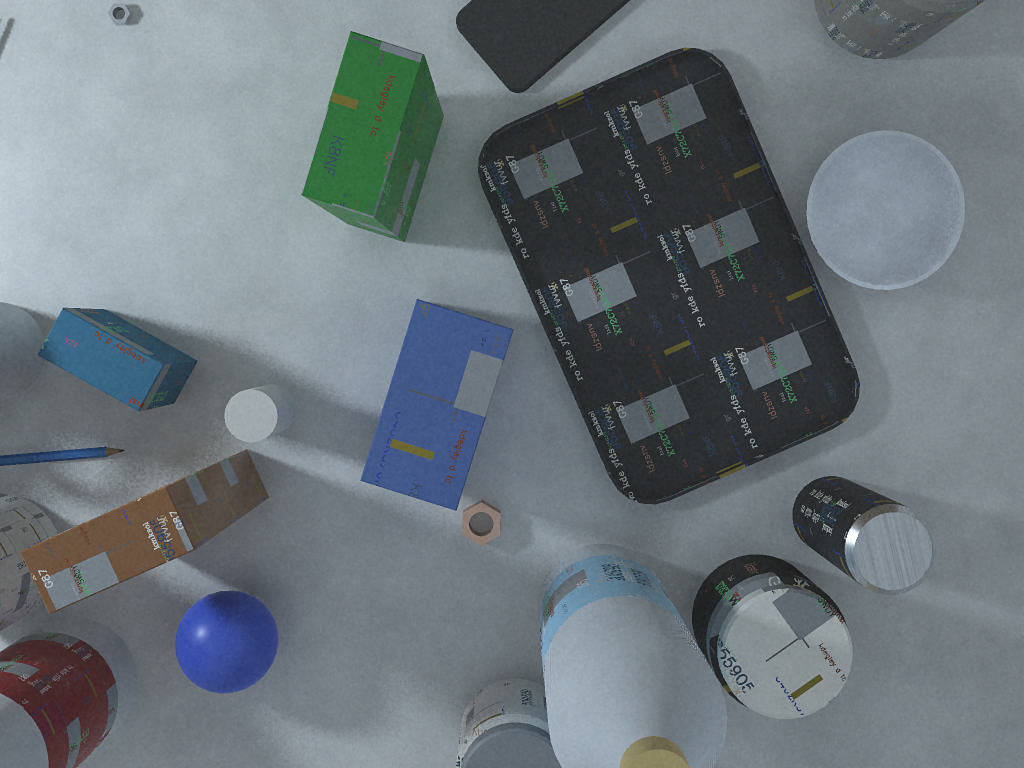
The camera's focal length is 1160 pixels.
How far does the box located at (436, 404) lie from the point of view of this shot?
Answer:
Roughly 28.3 inches.
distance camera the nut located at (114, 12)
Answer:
The depth is 30.6 inches.
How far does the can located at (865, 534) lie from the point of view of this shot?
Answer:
That's 26.2 inches.
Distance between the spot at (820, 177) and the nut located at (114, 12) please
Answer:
approx 19.0 inches
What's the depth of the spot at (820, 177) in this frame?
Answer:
It's roughly 30.0 inches from the lens.
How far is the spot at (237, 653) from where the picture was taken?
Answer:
Maybe 29.1 inches.
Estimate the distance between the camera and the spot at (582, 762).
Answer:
Around 21.5 inches.
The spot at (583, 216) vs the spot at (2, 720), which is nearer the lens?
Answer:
The spot at (2, 720).
